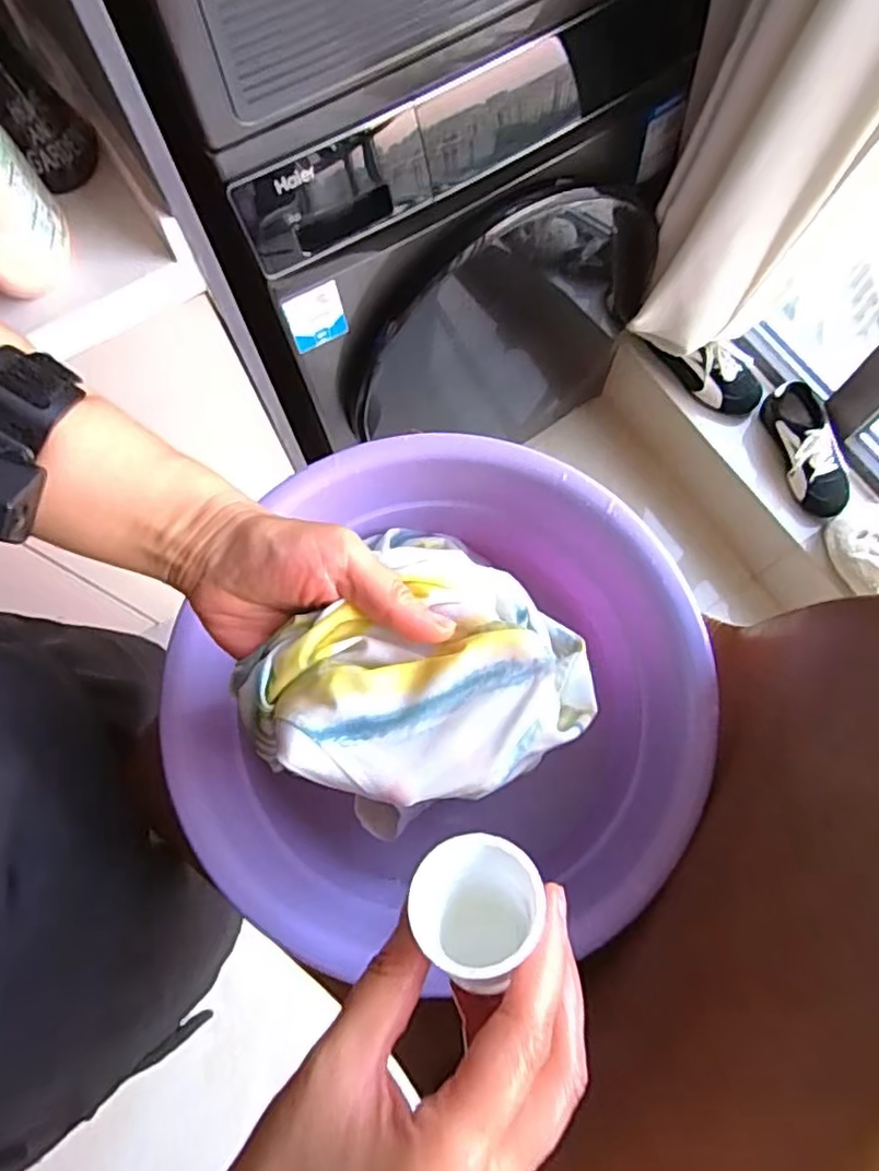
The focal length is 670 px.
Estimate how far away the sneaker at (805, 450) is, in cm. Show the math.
Edge pixels: (780, 386), (835, 517)
Actual size across the line of sight ≈ 25.3 cm
Size in pixels = √((835 − 780)² + (517 − 386)²) = 142 px
Depth = focal length × actual size ÷ size in pixels = 670 × 25.3 ÷ 142 = 119.4 cm
